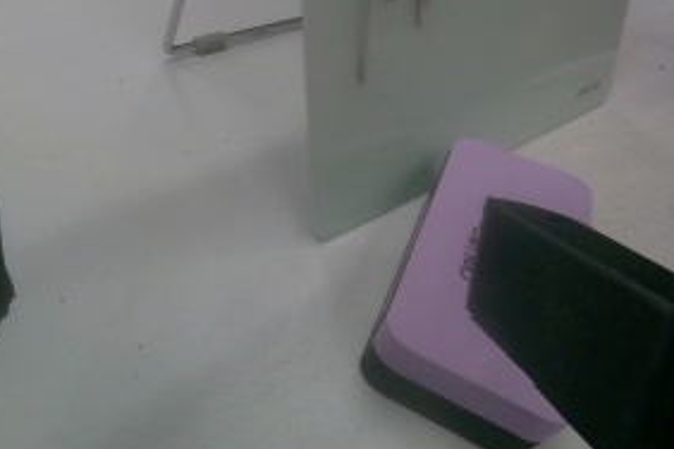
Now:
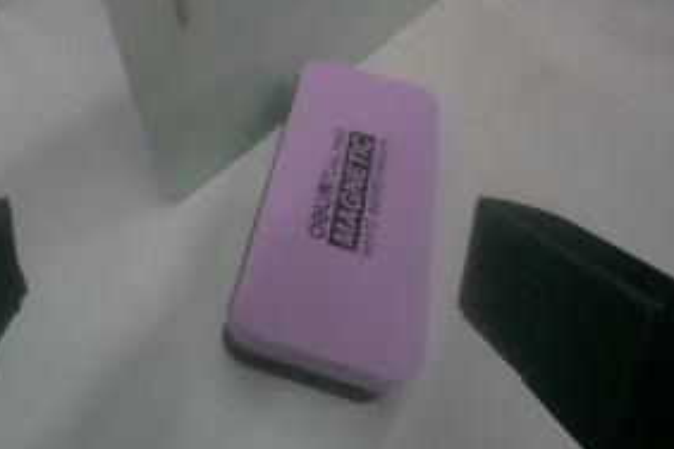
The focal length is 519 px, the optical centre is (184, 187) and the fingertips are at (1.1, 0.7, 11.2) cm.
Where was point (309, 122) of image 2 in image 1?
[460, 188]
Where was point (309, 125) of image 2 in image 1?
[459, 189]
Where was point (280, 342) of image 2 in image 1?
[430, 359]
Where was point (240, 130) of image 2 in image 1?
[388, 188]
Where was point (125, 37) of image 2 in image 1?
[314, 80]
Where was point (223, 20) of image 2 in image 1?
[392, 86]
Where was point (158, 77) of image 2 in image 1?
[332, 122]
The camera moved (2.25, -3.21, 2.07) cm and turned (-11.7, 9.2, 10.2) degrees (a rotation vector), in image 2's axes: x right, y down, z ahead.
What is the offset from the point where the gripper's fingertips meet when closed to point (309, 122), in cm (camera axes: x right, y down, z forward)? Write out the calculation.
Same point in image 1: (460, 188)
Lens distortion: small
Corrected for the turn = (460, 188) rotated by (11.7, -9.2, -10.2) degrees = (354, 44)
Disparity in y = 44 - 122 = -78 px
Pixels from centre = 44 - 187 = -143 px
Depth = (focal length * move down - pixels from centre * move ahead) / disparity = (519 * (-3.21) - (-143) * 2.07) / (-78) = (-1665.99 - (-296.01)) / (-78) = -1369.98 / (-78) = 17.6 cm
Right of the camera = (x - centre x) * depth / focal length = (309 - 184) * 17.6 / 519 = 4.2 cm
Down from the camera = (y - centre y) * depth / focal length = (122 - 187) * 17.6 / 519 = -2.2 cm
From the fingertips = (right, down, depth) - fingertips = (4.2, -2.2, 17.6) - (1.1, 0.7, 11.2) = (3.1, -2.9, 6.4) cm
Would the fingertips close on that exact spot? no
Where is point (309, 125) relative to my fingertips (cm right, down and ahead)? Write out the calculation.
Same point in image 1: (459, 189)
Lens distortion: small
Corrected for the turn = (459, 189) rotated by (11.7, -9.2, -10.2) degrees = (353, 45)
Disparity in y = 45 - 125 = -80 px
Pixels from centre = 45 - 187 = -142 px
Depth = (focal length * move down - pixels from centre * move ahead) / disparity = (519 * (-3.21) - (-142) * 2.07) / (-80) = (-1665.99 - (-293.94)) / (-80) = -1372.05 / (-80) = 17.2 cm
Right of the camera = (x - centre x) * depth / focal length = (309 - 184) * 17.2 / 519 = 4.1 cm
Down from the camera = (y - centre y) * depth / focal length = (125 - 187) * 17.2 / 519 = -2.1 cm
From the fingertips = (right, down, depth) - fingertips = (4.1, -2.1, 17.2) - (1.1, 0.7, 11.2) = (3.0, -2.8, 6.0) cm
Would the fingertips close on that exact spot? no
